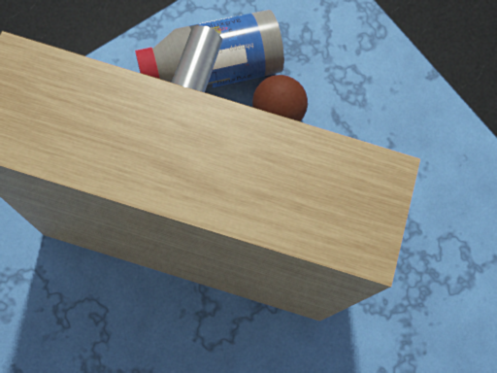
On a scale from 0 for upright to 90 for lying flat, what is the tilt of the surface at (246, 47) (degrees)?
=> 63
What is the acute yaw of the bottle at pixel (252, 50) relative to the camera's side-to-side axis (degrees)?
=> 15
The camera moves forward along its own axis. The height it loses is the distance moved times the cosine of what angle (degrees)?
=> 17
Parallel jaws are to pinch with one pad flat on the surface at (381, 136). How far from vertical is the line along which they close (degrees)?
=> 0
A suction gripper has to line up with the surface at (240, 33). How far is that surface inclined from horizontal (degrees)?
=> 1
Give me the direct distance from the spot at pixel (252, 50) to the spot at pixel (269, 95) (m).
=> 0.04
